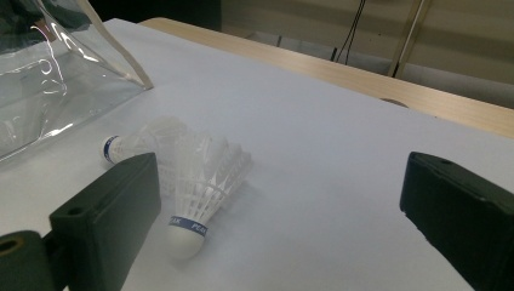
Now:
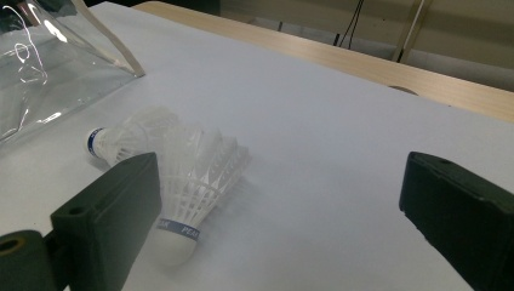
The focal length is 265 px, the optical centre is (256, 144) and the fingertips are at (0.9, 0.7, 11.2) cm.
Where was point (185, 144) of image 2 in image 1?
[195, 149]
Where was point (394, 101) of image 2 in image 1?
[387, 113]
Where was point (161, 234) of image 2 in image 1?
[173, 230]
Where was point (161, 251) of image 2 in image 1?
[173, 245]
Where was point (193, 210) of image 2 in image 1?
[201, 209]
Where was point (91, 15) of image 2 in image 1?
[106, 31]
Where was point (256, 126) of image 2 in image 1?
[258, 135]
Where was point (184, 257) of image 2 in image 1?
[193, 252]
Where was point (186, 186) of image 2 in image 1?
[195, 187]
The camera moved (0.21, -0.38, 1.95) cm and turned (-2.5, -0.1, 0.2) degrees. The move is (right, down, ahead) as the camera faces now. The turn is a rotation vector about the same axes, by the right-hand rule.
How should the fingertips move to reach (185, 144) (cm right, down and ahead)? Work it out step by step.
In image 1: (195, 149)
Lens distortion: small, but there's too little parallax to triangulate reliably
Depth by eye ~ 16.2 cm
Right of the camera = (x - centre x) * depth / focal length = (185 - 256) * 16.2 / 265 = -4.3 cm
Down from the camera = (y - centre y) * depth / focal length = (144 - 144) * 16.2 / 265 = 0.0 cm
From the fingertips = (right, down, depth) - fingertips = (-4.3, 0.0, 16.2) - (0.9, 0.7, 11.2) = (-5.2, -0.7, 5.0) cm
Between the fingers? no
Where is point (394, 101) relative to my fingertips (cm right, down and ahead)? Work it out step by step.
In image 1: (387, 113)
Lens distortion: small
Corrected for the turn = (387, 113) rotated by (2.5, 0.1, -0.2) degrees = (388, 101)
Disparity in x = 388 - 394 = -6 px, too small to triangulate
Depth by eye ~ 27.2 cm
Right of the camera ~ 14.3 cm
Down from the camera ~ -4.5 cm
From the fingertips = (right, down, depth) - fingertips = (14.3, -4.5, 27.2) - (0.9, 0.7, 11.2) = (13.4, -5.2, 16.0) cm
Between the fingers? no
